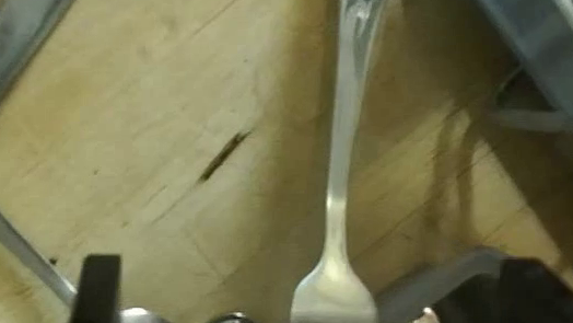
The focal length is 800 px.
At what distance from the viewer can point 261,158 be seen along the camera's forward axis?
0.27m

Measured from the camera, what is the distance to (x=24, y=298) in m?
0.25

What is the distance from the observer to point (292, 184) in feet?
0.89

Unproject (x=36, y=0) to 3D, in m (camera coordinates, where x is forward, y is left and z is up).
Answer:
(0.242, 0.077, 0.050)

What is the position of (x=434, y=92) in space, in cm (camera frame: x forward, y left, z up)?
(27.7, -4.7, 2.2)

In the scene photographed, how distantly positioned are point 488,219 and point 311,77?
7.9cm

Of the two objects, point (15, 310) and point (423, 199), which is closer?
point (15, 310)

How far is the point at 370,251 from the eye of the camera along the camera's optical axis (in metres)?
0.28

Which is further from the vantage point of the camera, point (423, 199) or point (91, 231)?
point (423, 199)

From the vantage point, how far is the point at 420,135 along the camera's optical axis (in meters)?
0.28

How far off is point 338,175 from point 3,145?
4.31 inches

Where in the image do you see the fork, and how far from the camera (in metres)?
(346, 127), 0.271 metres

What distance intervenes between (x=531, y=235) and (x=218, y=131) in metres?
0.11

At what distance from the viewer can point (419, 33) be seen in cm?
27.3

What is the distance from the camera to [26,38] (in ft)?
0.80

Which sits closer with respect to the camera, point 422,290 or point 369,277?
point 422,290

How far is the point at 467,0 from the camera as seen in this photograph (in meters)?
0.28

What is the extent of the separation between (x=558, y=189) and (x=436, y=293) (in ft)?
0.25
